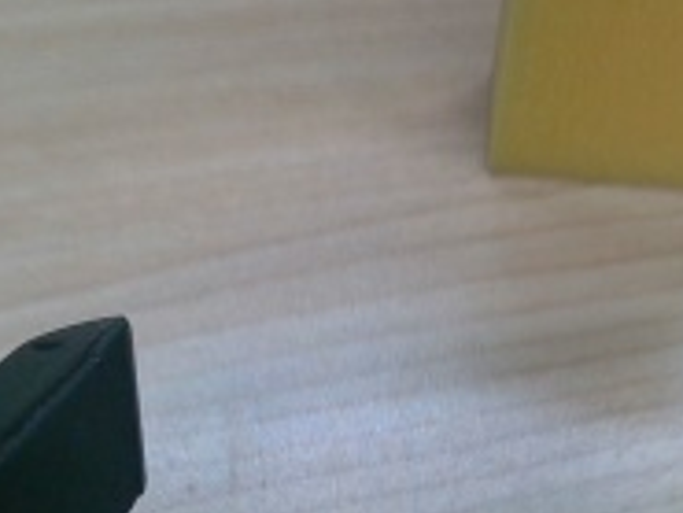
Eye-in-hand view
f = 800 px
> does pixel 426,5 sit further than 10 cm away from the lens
Yep
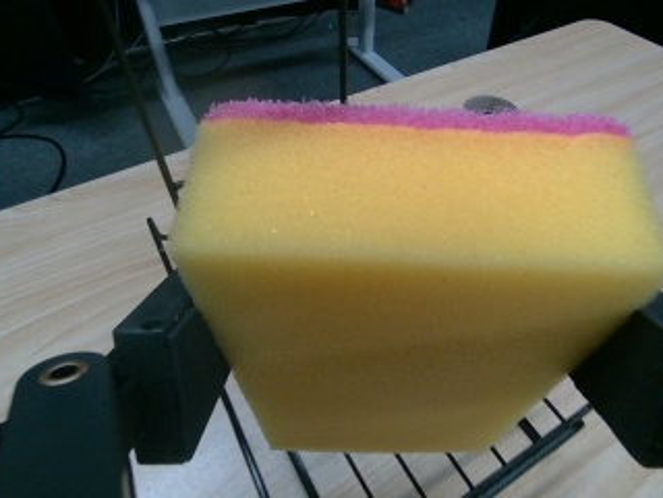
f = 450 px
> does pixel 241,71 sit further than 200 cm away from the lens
Nope
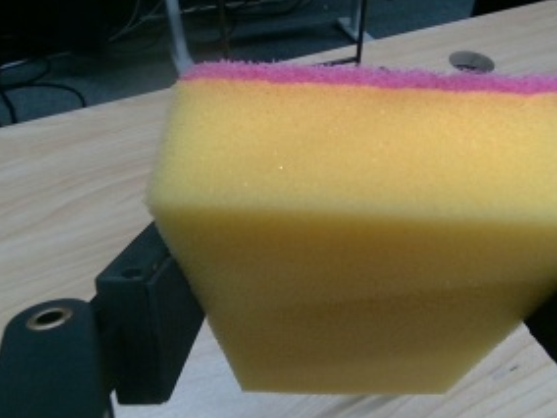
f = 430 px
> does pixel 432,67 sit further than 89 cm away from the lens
Nope
